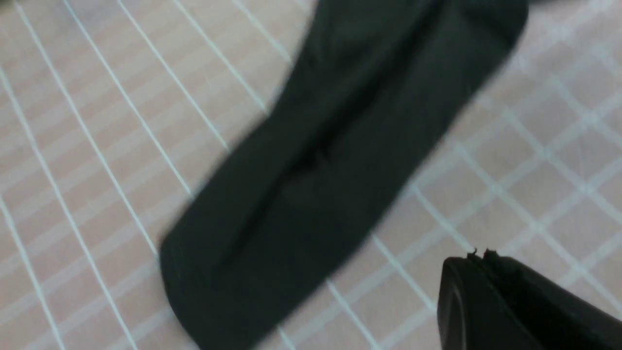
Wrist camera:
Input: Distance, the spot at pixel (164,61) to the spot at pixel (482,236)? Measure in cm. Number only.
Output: 32.2
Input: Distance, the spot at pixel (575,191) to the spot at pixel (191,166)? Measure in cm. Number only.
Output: 29.9
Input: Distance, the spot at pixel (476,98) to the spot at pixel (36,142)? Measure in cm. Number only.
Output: 39.2
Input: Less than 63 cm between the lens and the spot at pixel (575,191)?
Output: yes
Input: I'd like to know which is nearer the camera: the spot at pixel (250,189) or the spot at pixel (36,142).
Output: spot at pixel (250,189)
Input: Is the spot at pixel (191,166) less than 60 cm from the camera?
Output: yes
